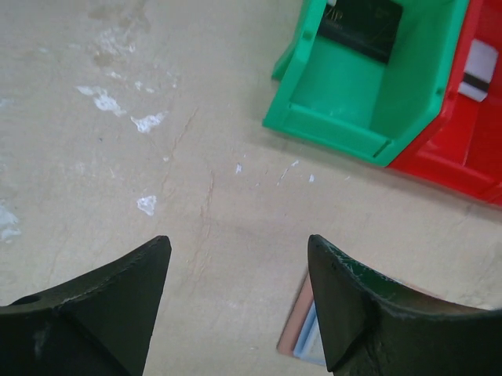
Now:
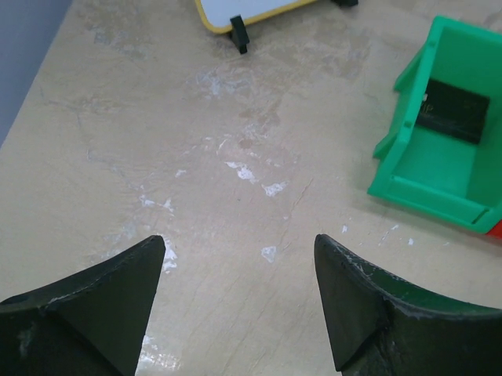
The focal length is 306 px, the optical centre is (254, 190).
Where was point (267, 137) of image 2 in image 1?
[134, 50]
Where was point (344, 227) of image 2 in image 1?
[238, 166]
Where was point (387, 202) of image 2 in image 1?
[287, 134]
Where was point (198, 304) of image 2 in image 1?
[60, 275]
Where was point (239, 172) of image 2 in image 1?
[98, 101]
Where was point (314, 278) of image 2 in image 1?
[204, 228]
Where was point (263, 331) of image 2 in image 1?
hidden
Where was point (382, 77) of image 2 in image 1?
out of view
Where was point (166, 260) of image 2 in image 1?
[5, 226]
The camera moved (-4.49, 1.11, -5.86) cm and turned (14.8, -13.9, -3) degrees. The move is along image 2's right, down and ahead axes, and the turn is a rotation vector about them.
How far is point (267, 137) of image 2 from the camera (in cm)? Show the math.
Match in image 1: (134, 50)
Lens distortion: small
Without the rotation = (134, 50) rotated by (-14.8, 13.9, 3) degrees = (224, 139)
Parallax in x = 224 - 267 = -43 px
Pixels from centre = 224 - 254 = -30 px
Depth = (focal length × move right - pixels from centre × move ahead) / parallax = (306 × (-4.49) - (-30) × (-5.86)) / (-43) = (-1373.94 - 175.8) / (-43) = -1549.74 / (-43) = 36.0 cm
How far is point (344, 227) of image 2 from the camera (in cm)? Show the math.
Match in image 1: (238, 166)
Lens distortion: small
Without the rotation = (238, 166) rotated by (-14.8, 13.9, 3) degrees = (313, 248)
Parallax in x = 313 - 344 = -31 px
Pixels from centre = 313 - 254 = 59 px
Depth = (focal length × move right - pixels from centre × move ahead) / parallax = (306 × (-4.49) - 59 × (-5.86)) / (-31) = (-1373.94 - (-345.74)) / (-31) = -1028.2 / (-31) = 33.2 cm
